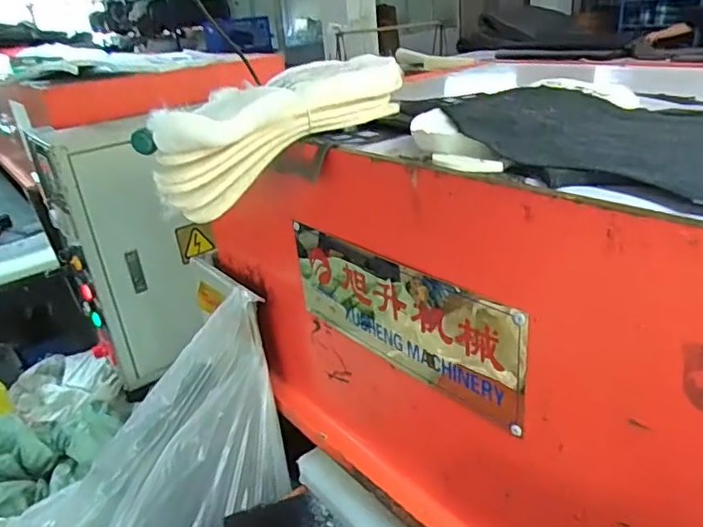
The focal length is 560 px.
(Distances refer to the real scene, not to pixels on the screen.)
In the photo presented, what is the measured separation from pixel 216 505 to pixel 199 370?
0.507 ft

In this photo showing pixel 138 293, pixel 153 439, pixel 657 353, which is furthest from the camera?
pixel 138 293

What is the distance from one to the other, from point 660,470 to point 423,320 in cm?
18.9

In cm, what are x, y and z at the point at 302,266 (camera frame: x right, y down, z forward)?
(-5.0, 0.3, 57.6)

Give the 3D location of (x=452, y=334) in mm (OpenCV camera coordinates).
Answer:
(77, 54, 422)

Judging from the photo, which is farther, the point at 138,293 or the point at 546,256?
the point at 138,293

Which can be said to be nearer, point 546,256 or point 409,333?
point 546,256

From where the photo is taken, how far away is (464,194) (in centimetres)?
36.6

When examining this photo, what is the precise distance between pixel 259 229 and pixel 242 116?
0.682ft

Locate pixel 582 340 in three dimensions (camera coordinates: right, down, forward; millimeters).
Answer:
(138, 46, 331)

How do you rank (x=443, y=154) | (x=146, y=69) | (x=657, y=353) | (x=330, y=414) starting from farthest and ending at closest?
(x=146, y=69)
(x=330, y=414)
(x=443, y=154)
(x=657, y=353)

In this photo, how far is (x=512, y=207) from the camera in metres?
0.336

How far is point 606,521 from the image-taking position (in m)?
0.364

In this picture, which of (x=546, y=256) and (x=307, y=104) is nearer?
(x=546, y=256)

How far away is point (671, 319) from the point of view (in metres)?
0.281

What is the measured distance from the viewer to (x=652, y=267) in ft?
0.917

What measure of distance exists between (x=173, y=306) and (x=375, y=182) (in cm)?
81.7

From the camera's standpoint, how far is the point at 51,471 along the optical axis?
102.5 cm

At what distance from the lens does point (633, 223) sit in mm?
280

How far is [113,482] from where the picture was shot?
2.284 feet

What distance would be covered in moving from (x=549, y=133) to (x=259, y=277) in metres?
0.386

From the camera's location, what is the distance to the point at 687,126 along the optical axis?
400 millimetres

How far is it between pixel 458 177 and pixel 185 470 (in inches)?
18.19
